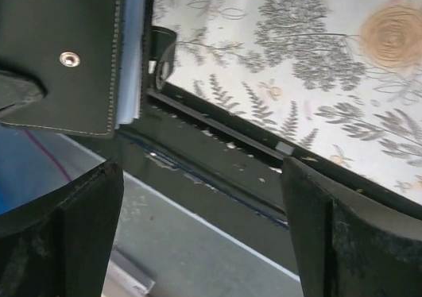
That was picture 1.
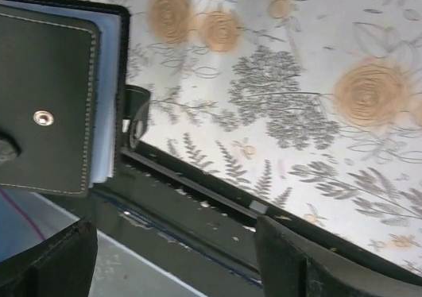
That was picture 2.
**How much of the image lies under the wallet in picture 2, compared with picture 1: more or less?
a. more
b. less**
b. less

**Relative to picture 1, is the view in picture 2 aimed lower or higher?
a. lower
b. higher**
b. higher

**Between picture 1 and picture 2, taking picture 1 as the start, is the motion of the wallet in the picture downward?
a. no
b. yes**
b. yes

